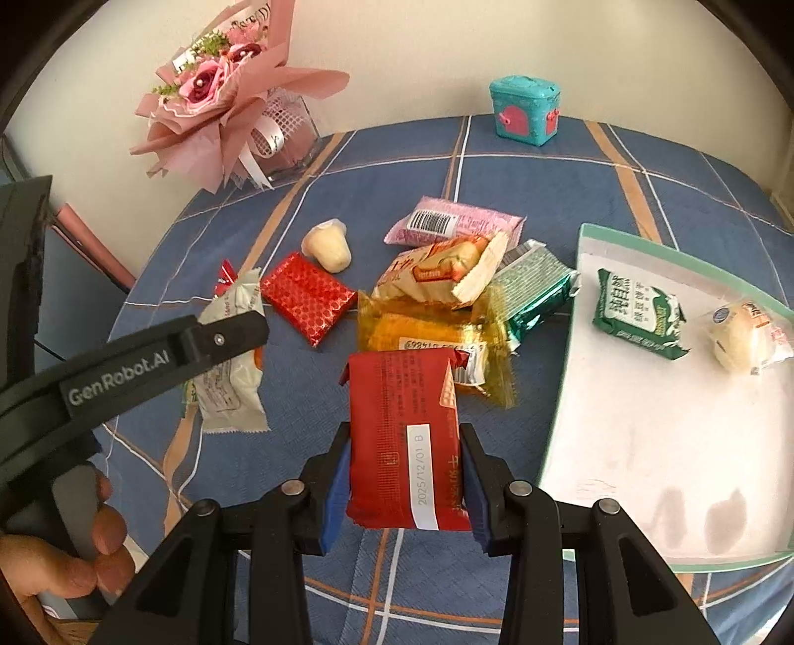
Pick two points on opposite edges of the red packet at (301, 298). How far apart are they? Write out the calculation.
Real size ~ 5.5 cm
Opposite edges: (285, 317), (325, 271)
Size in pixels = sqrt((325 - 285)**2 + (317 - 271)**2) = 61 px
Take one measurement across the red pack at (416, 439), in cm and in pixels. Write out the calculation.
Real size ~ 3.9 cm
Opposite edges: (352, 440), (459, 439)
Size in pixels = sqrt((459 - 352)**2 + (440 - 439)**2) = 107 px
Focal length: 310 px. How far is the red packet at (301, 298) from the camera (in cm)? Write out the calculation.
Depth = focal length * real size / size in pixels = 310 * 5.5 / 61 = 28.0 cm
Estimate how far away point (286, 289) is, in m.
0.270
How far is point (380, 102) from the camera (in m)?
0.389
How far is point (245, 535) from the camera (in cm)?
6.2
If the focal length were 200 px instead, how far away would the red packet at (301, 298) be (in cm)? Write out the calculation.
Depth = focal length * real size / size in pixels = 200 * 5.5 / 61 = 18.0 cm
